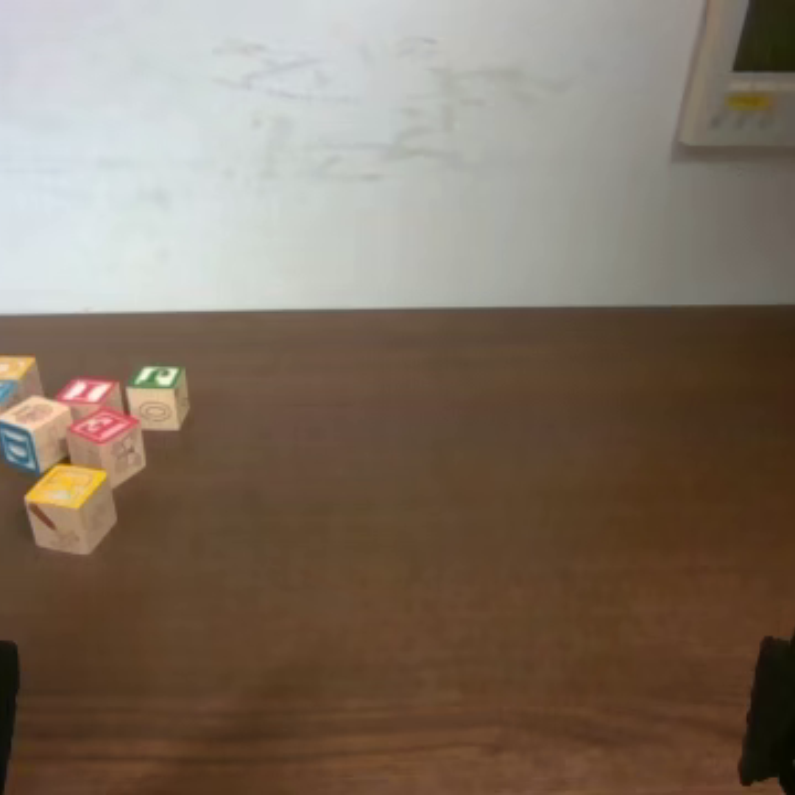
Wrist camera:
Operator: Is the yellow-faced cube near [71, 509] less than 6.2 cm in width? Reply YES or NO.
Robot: YES.
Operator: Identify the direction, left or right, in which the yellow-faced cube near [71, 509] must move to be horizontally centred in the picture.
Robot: right
